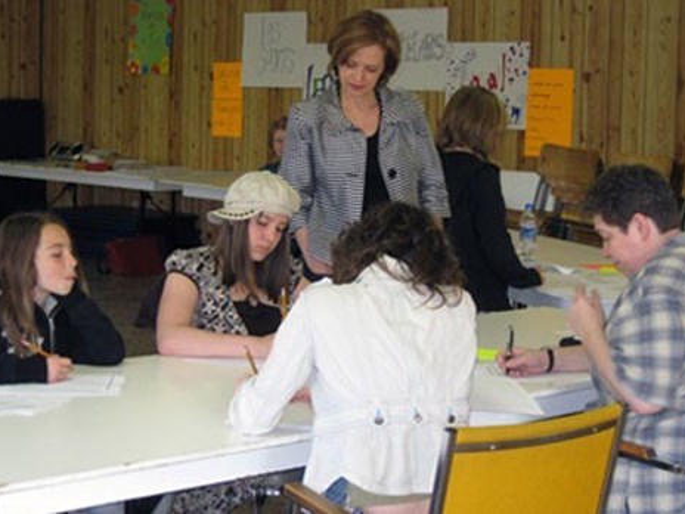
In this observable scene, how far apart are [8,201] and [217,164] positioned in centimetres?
213

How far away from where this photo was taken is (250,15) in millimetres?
10352

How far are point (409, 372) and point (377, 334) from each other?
10 cm

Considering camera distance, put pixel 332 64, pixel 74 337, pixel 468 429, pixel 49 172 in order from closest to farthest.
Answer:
pixel 468 429 → pixel 74 337 → pixel 332 64 → pixel 49 172

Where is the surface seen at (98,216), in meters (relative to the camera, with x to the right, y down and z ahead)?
(-1.88, -0.31, 10.97)

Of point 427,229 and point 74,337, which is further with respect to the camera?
point 74,337

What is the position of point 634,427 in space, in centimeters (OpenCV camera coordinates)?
(62, 37, 303)

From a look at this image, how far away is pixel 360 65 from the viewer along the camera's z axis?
427 centimetres

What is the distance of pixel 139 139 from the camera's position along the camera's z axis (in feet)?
37.6

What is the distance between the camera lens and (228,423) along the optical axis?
2938mm

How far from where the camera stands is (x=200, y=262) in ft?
12.0

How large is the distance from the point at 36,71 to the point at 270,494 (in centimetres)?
923

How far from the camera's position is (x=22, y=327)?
3.34 m

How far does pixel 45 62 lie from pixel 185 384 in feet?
31.3

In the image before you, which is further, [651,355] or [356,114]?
[356,114]

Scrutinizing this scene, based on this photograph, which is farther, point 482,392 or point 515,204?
point 515,204

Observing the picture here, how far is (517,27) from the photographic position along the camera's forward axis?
27.6 feet

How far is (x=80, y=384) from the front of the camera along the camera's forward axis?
3237 millimetres

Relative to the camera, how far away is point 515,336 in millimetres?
3995

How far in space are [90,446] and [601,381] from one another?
1.10 metres

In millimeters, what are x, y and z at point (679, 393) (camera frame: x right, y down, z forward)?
(709, 287, 2969)

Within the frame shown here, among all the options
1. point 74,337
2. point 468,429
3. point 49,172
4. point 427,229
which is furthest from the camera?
point 49,172

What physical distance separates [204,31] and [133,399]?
7913mm
